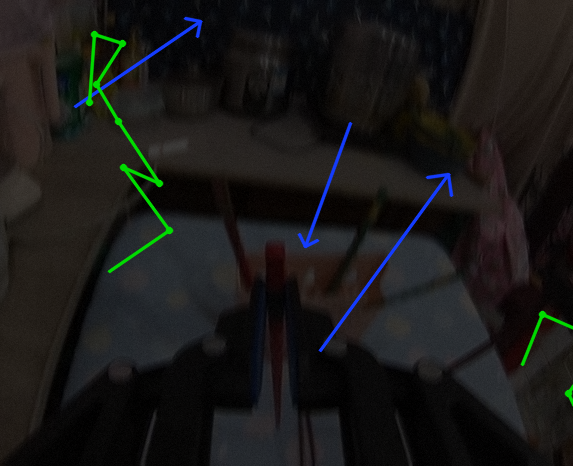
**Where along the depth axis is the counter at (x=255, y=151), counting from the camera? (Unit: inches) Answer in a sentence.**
The distance from the camera to the counter at (x=255, y=151) comes out to 29.1 in.

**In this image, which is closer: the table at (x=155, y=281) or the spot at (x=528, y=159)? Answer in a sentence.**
In the depth comparison of the table at (x=155, y=281) and the spot at (x=528, y=159), the closer one is the table at (x=155, y=281).

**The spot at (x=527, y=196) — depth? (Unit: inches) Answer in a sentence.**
The camera sees the spot at (x=527, y=196) at a depth of 46.3 in.

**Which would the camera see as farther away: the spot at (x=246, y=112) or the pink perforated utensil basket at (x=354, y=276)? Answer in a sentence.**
Of the spot at (x=246, y=112) and the pink perforated utensil basket at (x=354, y=276), the one farther from the camera is the spot at (x=246, y=112).

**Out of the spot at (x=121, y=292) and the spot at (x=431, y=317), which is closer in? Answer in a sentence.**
Between the spot at (x=121, y=292) and the spot at (x=431, y=317), the one closer to the camera is the spot at (x=121, y=292).

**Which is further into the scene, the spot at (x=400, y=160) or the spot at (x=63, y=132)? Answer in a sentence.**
Between the spot at (x=400, y=160) and the spot at (x=63, y=132), the greater distance from the camera belongs to the spot at (x=400, y=160).

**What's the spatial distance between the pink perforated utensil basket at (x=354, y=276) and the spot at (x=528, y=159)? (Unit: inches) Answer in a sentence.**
The spot at (x=528, y=159) lies at a distance from the pink perforated utensil basket at (x=354, y=276) of about 51.2 in.

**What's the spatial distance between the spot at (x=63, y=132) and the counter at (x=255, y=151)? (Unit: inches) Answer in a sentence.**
The Euclidean distance from the spot at (x=63, y=132) to the counter at (x=255, y=151) measures 20.0 in.

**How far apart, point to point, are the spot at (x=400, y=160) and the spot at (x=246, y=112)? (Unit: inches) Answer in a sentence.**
The distance of the spot at (x=400, y=160) from the spot at (x=246, y=112) is about 19.8 in.

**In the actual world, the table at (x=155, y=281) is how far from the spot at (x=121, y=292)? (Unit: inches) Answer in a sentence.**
The real-world distance between the table at (x=155, y=281) and the spot at (x=121, y=292) is approximately 2.3 in.

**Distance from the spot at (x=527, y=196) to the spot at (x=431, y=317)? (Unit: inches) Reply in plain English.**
Straight-line distance, the spot at (x=431, y=317) to the spot at (x=527, y=196): 47.7 in.

